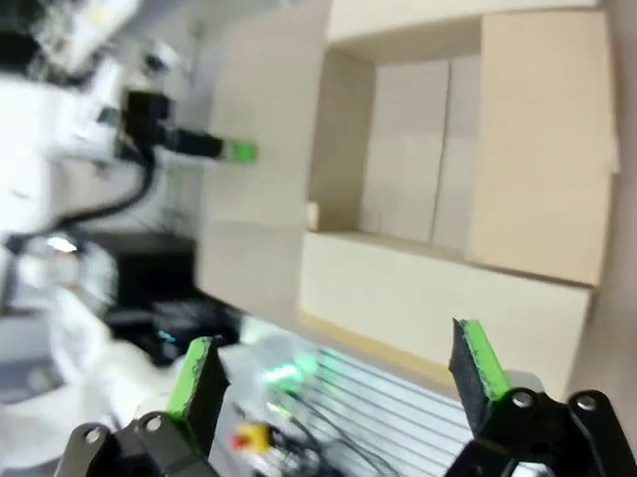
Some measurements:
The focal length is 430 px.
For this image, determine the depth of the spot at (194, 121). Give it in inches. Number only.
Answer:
102.6
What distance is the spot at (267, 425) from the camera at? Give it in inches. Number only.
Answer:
36.4
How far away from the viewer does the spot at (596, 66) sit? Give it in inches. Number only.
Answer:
11.7
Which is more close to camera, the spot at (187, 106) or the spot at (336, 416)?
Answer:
spot at (336, 416)
